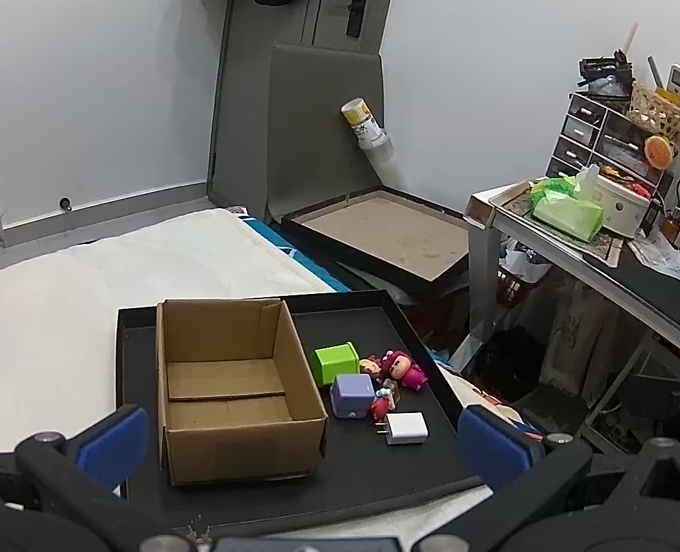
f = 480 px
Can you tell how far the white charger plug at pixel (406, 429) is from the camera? Depth: 56.2 centimeters.
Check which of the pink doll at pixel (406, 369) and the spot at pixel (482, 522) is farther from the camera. the pink doll at pixel (406, 369)
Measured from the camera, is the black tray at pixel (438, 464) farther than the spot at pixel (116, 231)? no
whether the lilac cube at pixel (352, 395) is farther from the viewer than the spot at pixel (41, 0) no
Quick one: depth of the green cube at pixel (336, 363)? 59.7 centimeters, roughly.
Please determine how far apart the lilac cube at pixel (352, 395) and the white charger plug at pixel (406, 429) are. Looks like 8.1 centimeters.
